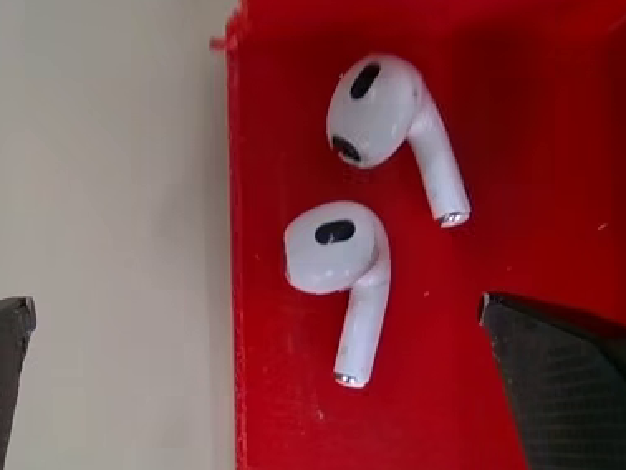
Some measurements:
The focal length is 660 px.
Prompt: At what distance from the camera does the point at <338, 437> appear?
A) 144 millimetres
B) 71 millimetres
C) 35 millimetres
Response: A)

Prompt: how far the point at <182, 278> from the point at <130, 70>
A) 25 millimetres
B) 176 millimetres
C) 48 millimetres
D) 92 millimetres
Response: C)

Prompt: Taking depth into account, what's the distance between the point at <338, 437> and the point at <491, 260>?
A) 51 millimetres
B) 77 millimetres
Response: A)

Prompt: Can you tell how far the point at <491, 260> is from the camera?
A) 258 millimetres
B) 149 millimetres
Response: B)

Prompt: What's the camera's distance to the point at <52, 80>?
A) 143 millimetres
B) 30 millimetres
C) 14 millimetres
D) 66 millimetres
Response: A)

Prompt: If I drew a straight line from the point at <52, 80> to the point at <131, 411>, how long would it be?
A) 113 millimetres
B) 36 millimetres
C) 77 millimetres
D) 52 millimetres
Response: C)

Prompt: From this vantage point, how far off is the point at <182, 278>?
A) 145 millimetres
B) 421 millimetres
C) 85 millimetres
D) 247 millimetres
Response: A)

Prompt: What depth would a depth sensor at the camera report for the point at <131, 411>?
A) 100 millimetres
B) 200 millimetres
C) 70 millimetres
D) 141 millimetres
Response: D)

